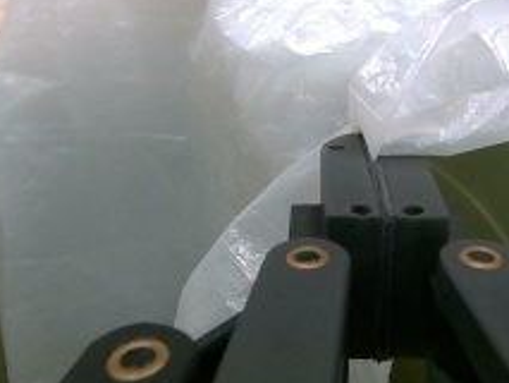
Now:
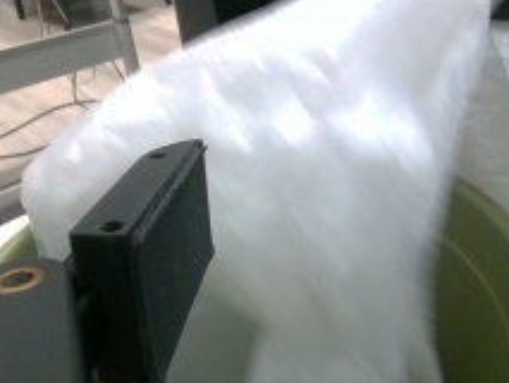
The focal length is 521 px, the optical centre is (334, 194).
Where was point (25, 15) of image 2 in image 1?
out of view
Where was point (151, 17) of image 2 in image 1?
out of view
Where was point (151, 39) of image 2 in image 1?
out of view
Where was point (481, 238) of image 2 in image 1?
[497, 174]
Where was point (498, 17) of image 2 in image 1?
moved
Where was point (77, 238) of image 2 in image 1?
on the gripper
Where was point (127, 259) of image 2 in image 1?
on the gripper
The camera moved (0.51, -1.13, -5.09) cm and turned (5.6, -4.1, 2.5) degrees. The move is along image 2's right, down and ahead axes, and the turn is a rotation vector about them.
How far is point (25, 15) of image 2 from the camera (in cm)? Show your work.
Match in image 1: out of view, so can't triangulate
Estimated depth ≈ 334.8 cm
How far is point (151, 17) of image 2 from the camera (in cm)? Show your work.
Match in image 1: out of view, so can't triangulate
Estimated depth ≈ 334.8 cm
